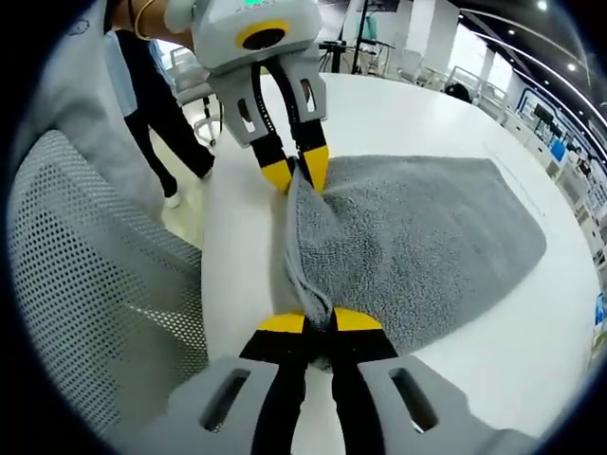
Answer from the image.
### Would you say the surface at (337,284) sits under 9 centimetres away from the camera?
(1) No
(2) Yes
(1)

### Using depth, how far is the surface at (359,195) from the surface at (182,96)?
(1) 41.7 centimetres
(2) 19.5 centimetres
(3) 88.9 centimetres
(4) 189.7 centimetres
(4)

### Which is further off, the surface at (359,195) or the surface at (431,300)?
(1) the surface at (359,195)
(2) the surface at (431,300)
(1)

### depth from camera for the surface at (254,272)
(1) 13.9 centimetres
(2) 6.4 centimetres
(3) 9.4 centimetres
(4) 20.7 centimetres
(1)

